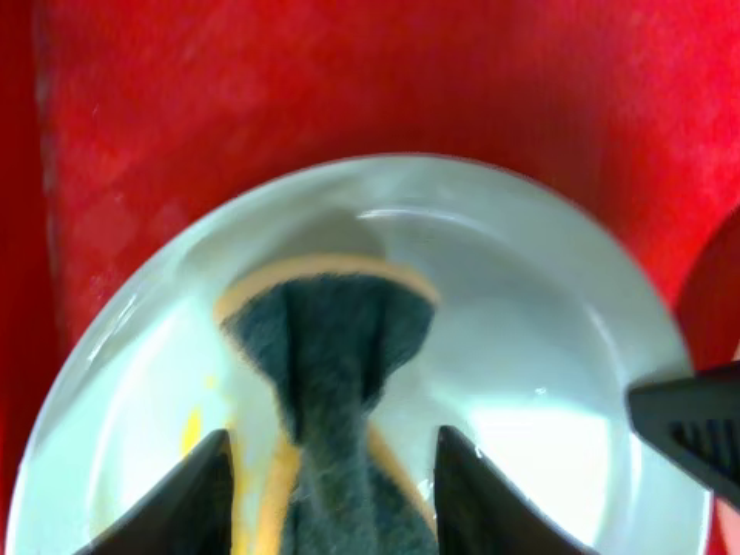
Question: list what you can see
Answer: plate, dark green and yellow sponge, red surface, dark gripper fingers, yellow smears

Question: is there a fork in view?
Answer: No, no fork.

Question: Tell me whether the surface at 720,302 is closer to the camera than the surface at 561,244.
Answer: No.

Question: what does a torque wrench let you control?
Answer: how tightly a fastener is turned

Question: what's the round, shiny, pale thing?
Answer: It's a plate.

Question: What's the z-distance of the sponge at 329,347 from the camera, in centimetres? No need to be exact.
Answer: The range from the camera to the sponge at 329,347 is 12 centimetres.

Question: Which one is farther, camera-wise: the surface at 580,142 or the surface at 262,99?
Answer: Given the surface at 580,142 and the surface at 262,99, the farther one from the lens is the surface at 580,142.

